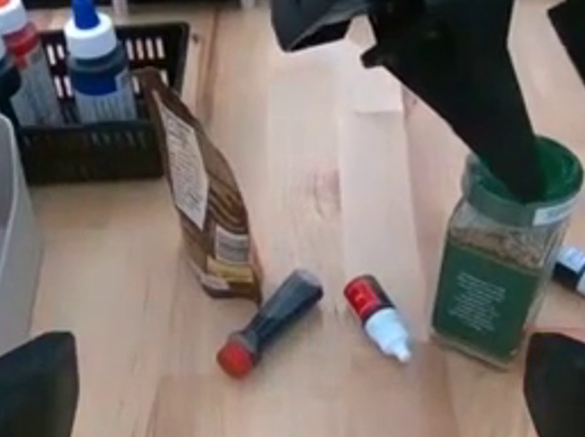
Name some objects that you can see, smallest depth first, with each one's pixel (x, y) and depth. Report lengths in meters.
1. glass spice jar: [501, 249], 0.305 m
2. brown snack bag: [206, 196], 0.355 m
3. black tube with red cap: [301, 292], 0.374 m

